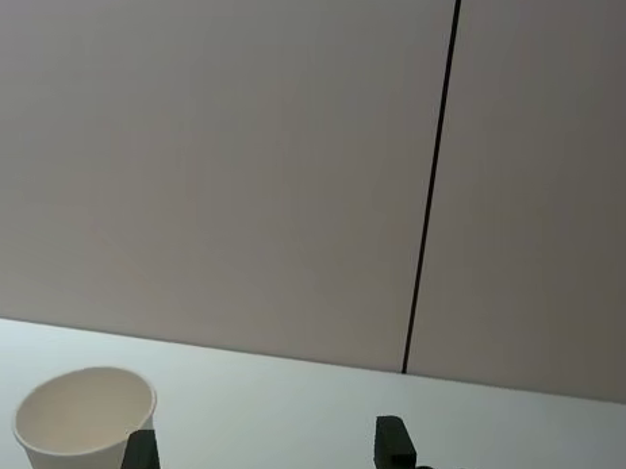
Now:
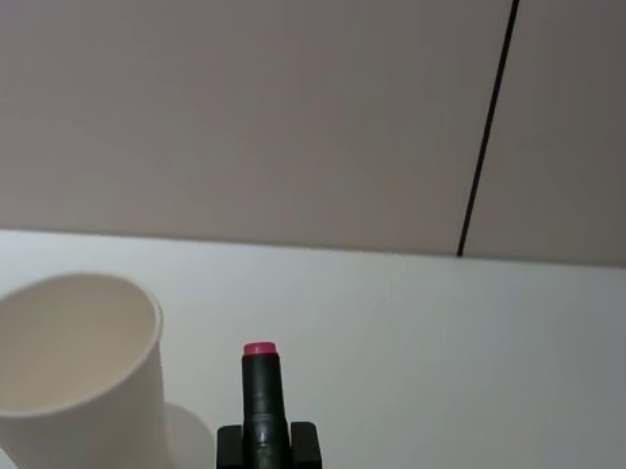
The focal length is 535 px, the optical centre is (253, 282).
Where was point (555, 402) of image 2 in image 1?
out of view
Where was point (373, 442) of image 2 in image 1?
out of view
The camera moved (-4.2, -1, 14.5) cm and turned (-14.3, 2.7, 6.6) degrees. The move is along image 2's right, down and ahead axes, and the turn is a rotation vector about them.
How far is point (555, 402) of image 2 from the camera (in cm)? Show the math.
Same point in image 1: out of view, so can't triangulate
Depth ≈ 30.8 cm
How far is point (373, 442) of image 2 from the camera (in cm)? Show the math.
Same point in image 1: out of view, so can't triangulate
Depth ≈ 29.8 cm
